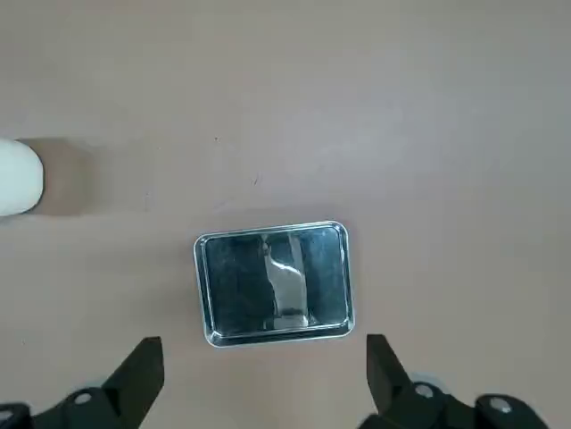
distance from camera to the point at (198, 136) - 594 mm
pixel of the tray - (273, 281)
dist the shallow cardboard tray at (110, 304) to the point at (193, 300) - can't see any shallow cardboard tray
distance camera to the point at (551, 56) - 574 mm
